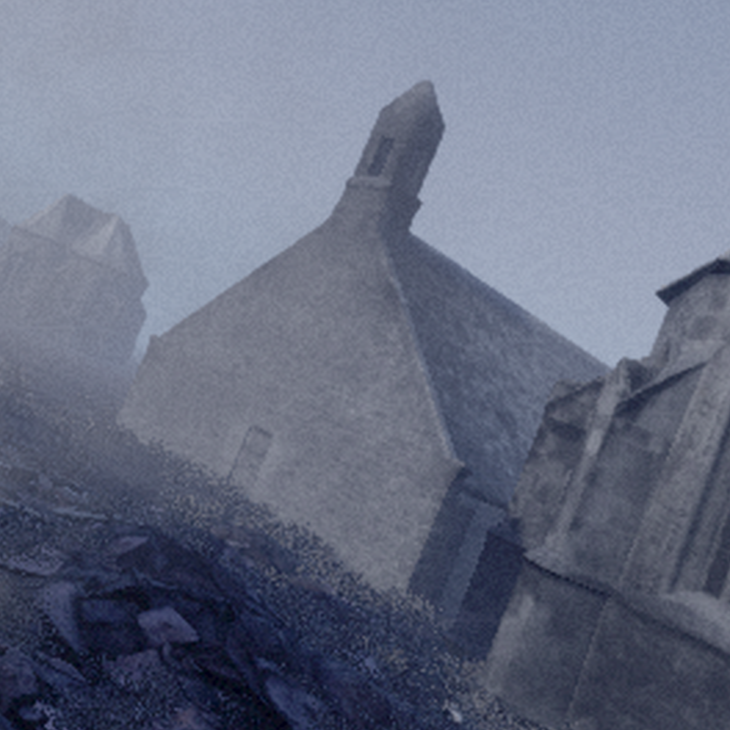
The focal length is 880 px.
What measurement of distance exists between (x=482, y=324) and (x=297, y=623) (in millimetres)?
16323

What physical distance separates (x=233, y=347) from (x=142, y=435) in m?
4.42

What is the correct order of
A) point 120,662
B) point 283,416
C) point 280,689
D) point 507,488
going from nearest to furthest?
point 120,662
point 280,689
point 507,488
point 283,416

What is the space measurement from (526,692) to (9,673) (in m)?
8.49

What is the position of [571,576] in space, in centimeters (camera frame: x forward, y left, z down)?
(1325, -281, 297)

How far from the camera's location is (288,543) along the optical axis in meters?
18.1

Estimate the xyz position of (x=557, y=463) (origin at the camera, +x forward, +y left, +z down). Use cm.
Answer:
(1665, -333, 173)

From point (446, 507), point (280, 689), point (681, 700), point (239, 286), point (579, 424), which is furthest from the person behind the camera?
point (239, 286)

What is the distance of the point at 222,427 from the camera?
25862 millimetres

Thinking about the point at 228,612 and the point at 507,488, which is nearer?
the point at 228,612

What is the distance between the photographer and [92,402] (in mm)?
33856

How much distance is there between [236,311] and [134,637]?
755 inches

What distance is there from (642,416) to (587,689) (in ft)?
13.0

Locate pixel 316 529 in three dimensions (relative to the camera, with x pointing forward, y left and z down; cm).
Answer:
(2196, 132, 400)

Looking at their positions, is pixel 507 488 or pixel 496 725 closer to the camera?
pixel 496 725

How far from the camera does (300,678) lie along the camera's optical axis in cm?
949

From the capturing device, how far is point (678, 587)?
44.0ft

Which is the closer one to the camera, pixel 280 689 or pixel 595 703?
pixel 280 689

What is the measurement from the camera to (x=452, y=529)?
2013cm

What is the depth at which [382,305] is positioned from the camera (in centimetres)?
2311

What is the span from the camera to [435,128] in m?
25.5

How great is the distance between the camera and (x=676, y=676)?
12.8m

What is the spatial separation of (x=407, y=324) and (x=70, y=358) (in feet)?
133
